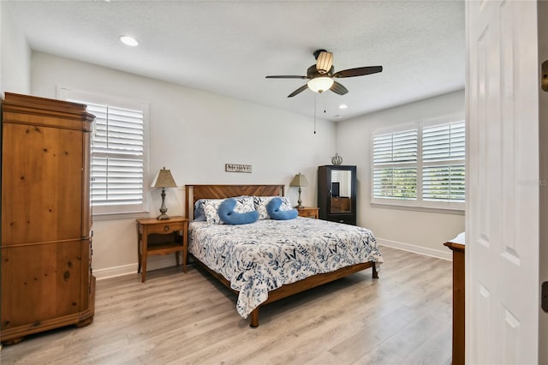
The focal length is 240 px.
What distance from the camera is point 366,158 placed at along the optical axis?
17.5 feet

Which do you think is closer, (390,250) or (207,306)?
(207,306)

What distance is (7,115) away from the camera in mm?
1842

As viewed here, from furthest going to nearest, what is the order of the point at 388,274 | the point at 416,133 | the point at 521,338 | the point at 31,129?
the point at 416,133 → the point at 388,274 → the point at 31,129 → the point at 521,338

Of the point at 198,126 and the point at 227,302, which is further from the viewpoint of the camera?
the point at 198,126

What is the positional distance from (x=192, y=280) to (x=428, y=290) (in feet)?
9.52

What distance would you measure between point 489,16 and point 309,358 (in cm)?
214

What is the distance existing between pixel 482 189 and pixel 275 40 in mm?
2342

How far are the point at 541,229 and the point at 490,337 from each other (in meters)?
0.52

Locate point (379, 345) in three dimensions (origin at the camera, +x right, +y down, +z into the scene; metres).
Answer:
(0.82, 1.27, 1.91)

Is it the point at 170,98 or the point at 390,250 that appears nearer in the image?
the point at 170,98

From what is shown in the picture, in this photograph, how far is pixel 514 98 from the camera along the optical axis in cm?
75

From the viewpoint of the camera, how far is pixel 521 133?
2.32ft

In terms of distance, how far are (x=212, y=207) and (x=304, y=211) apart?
1.95m

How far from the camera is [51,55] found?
2941mm

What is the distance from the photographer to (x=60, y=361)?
171cm

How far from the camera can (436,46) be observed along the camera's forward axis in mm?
2664

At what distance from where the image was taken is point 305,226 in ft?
11.1

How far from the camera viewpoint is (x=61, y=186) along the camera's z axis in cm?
203

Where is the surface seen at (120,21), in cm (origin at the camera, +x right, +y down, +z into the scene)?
(-145, -151, 230)

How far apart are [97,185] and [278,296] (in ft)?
8.81

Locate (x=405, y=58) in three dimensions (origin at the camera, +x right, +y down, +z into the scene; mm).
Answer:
(1577, -1485, 2938)

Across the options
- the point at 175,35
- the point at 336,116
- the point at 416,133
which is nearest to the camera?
the point at 175,35
